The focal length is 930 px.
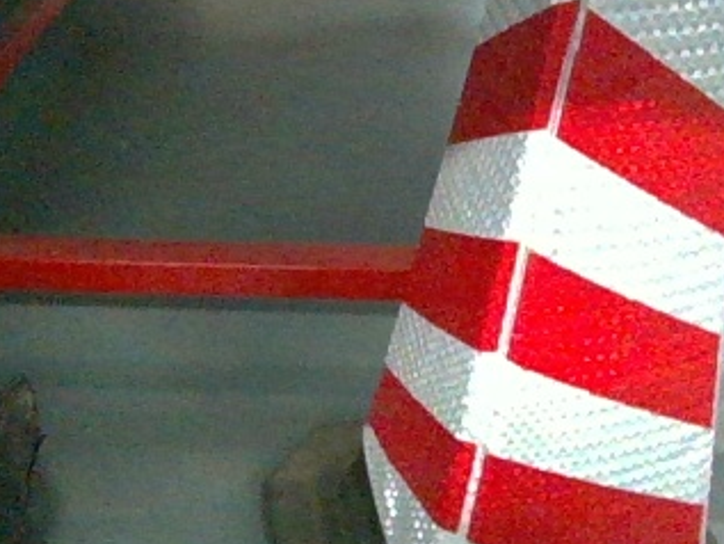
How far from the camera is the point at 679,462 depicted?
58.5 centimetres

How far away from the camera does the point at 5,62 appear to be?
1.30 meters

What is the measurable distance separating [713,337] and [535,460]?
126 millimetres

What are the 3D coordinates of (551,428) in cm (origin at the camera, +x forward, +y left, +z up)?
(54.7, -11.0, -9.1)

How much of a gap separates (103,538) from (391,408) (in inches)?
11.31

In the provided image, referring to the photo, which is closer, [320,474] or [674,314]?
[674,314]

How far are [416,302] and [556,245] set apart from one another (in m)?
0.16

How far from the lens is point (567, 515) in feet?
1.91

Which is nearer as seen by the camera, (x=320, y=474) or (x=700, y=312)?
(x=700, y=312)

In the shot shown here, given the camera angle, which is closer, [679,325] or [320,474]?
[679,325]

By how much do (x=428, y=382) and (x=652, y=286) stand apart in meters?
0.16

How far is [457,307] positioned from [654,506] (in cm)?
18.4

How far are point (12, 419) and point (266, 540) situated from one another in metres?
0.72

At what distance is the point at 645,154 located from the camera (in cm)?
47.4

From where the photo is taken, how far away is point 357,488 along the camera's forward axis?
0.80 m

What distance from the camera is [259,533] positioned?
0.79m

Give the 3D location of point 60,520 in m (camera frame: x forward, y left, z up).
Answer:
(0.791, 0.257, -0.211)

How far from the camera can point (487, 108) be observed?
0.52 m

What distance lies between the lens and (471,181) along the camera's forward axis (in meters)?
0.54

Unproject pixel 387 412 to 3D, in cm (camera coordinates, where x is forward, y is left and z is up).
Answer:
(68.5, -1.8, -10.3)

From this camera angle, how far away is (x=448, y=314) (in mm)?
572
